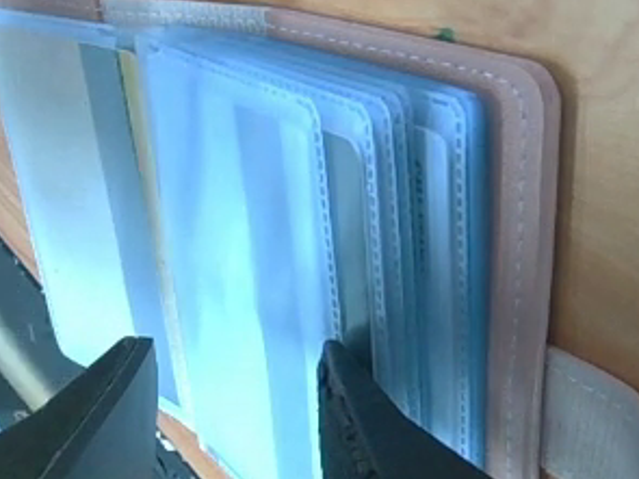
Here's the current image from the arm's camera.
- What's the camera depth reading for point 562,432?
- ~13.6 centimeters.
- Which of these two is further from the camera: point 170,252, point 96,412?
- Point 170,252.
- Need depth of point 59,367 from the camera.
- ~31.9 centimeters.
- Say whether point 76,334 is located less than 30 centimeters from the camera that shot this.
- Yes.
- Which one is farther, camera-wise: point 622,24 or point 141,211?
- Point 141,211.
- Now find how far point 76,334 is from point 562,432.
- ~13.9 centimeters.
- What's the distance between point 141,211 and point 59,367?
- ~14.8 centimeters.
